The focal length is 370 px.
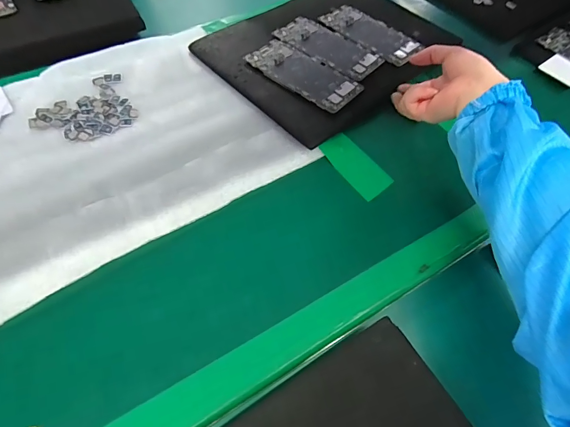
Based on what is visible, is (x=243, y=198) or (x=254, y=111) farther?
(x=254, y=111)

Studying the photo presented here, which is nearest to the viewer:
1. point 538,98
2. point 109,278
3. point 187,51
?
point 109,278

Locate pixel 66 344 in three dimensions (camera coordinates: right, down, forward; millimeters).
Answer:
(-187, 113, 314)

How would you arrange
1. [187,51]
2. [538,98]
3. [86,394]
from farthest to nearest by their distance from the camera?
[538,98]
[187,51]
[86,394]

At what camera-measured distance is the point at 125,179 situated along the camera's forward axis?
0.404 metres

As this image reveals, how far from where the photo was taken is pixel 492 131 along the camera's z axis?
1.082 feet

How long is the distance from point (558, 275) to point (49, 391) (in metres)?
0.398

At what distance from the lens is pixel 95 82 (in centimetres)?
47.5

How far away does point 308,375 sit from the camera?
313 millimetres

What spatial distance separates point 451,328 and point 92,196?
0.401m

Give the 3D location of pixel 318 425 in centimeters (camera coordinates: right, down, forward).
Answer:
(2.7, 16.9, 29.1)

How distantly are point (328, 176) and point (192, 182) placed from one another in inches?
6.21

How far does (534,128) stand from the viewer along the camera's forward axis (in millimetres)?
307

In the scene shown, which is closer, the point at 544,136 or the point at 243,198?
the point at 544,136

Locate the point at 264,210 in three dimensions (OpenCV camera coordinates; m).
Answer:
(-0.022, -0.004, 0.406)

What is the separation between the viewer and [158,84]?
486 mm

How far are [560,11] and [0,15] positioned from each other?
0.892 m

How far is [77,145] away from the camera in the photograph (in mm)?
418

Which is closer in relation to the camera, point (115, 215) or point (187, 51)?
point (115, 215)

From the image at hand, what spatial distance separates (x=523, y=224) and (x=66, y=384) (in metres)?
0.393

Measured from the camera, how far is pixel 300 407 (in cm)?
29.9

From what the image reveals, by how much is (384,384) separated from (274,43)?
0.456 meters

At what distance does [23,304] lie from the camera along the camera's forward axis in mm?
322
